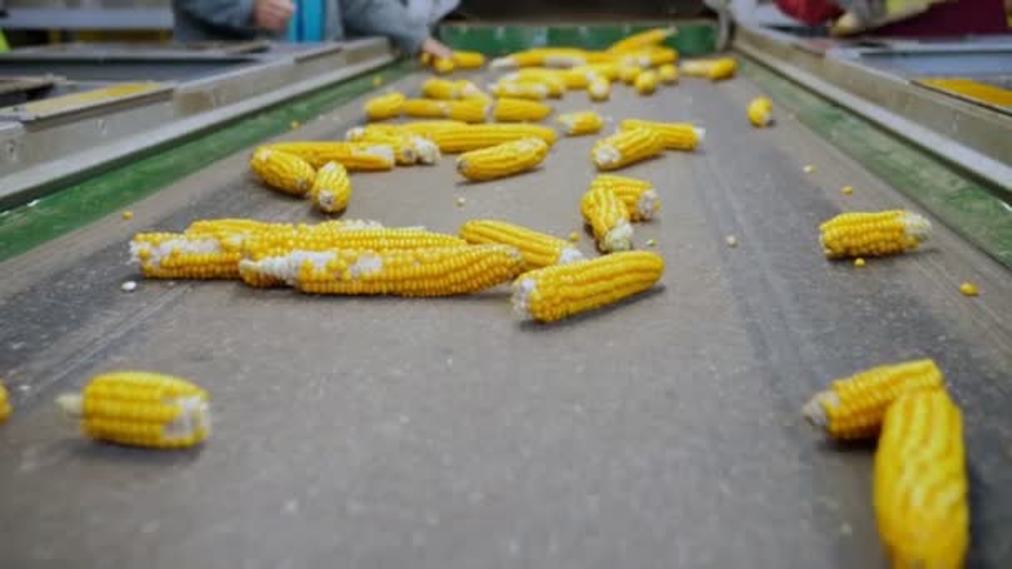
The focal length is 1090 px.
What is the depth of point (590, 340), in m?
0.71
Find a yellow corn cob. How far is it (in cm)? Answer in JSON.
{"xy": [393, 272], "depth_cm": 76.9}
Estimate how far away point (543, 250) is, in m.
0.80
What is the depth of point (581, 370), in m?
0.67
